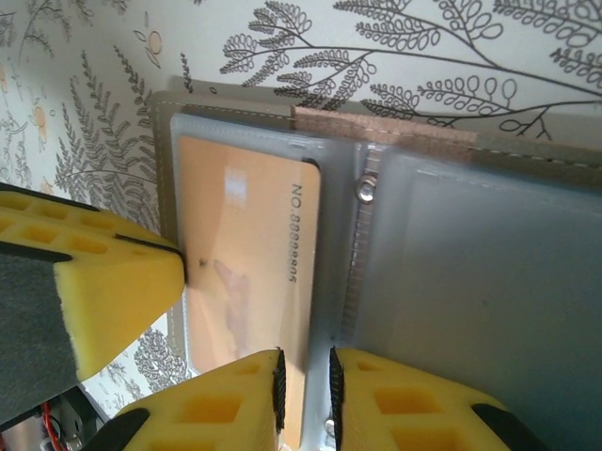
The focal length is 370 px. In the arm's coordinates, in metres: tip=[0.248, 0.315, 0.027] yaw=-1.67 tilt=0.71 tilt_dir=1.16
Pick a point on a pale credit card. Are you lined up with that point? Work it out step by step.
Pale credit card: pixel (249, 202)
Going straight down, the gripper lands at: (310, 363)
Gap right in the picture ≈ -0.019 m
Gap up in the picture ≈ 0.040 m
Picture right, in the arm's axes = (cos(yaw), sin(yaw)) = (cos(-1.67), sin(-1.67)) = (-0.099, -0.995)
Picture up, in the arm's axes = (-sin(yaw), cos(yaw)) = (0.995, -0.099)
Move = gap right × picture right + gap up × picture up = -0.019 × (-0.099, -0.995) + 0.040 × (0.995, -0.099) = (0.042, 0.015) m
New position = tip + move = (0.248, 0.315) + (0.042, 0.015) = (0.290, 0.330) m
Length of the move = √(0.042² + 0.015²) = 0.045 m
Lined up (within 0.02 m)? 0.045 ≥ 0.02, so no
